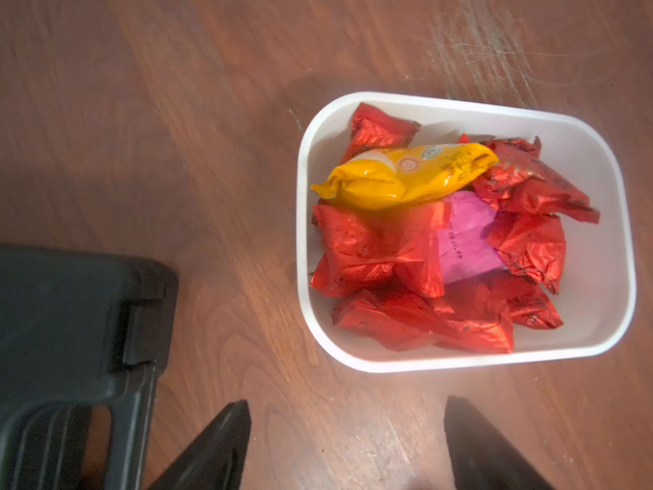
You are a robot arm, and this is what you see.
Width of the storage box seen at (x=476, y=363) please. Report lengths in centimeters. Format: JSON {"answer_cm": 16.9}
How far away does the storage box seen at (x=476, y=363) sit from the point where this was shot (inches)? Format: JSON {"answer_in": 7.0}
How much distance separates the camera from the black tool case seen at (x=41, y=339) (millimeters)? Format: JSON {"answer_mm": 137}
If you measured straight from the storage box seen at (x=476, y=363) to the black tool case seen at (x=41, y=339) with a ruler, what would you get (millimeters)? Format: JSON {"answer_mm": 236}
